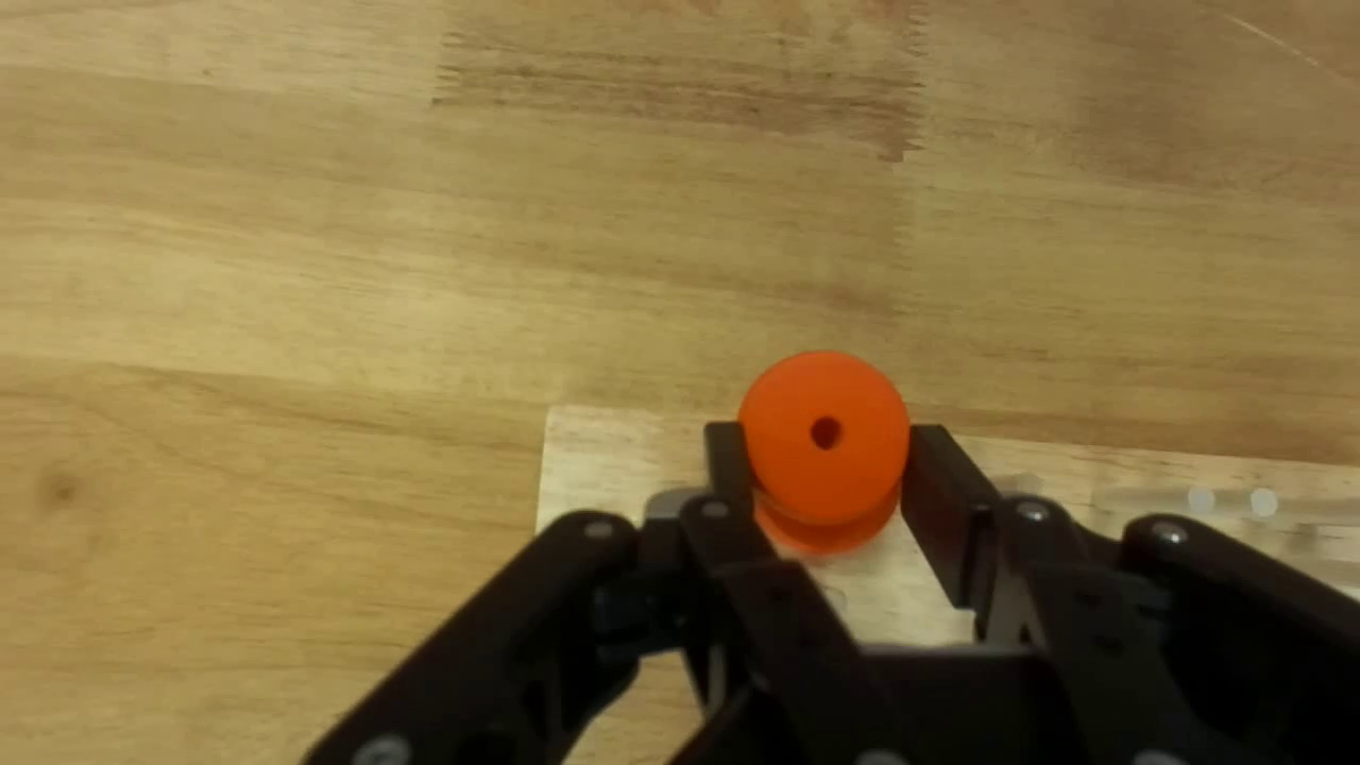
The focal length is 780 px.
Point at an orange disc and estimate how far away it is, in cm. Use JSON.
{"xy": [823, 421], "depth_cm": 16.3}
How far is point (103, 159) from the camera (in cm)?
20.2
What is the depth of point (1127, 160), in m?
0.22
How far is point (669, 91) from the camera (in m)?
0.22
